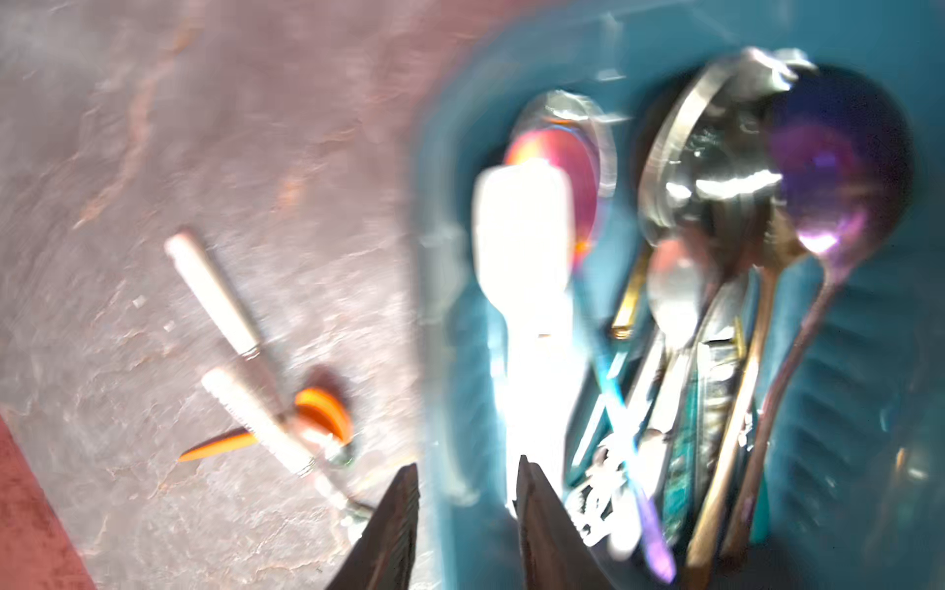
### How far away is the spoon located at 838,132 from the hand's fingertips?
145mm

